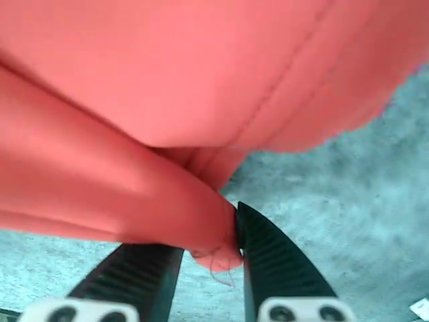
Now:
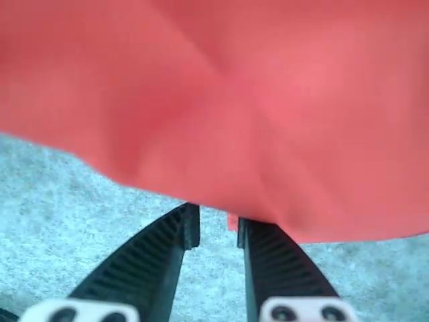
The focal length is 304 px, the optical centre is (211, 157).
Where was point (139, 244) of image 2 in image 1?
on the gripper
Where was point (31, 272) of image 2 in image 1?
hidden
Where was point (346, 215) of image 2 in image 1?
hidden
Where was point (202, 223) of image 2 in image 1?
hidden
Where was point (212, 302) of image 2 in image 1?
[209, 301]
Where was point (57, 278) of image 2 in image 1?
hidden
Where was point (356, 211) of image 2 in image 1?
hidden
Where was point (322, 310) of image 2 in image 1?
on the gripper
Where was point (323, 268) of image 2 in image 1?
hidden
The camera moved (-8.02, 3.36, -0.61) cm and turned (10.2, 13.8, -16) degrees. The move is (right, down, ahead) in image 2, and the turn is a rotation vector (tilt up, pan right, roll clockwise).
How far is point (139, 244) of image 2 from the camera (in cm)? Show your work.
Same point in image 1: it moves with the camera, so can't triangulate
Depth ~ 9.4 cm
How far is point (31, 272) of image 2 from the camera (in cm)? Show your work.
Same point in image 1: hidden, so can't triangulate
Depth ~ 18.0 cm
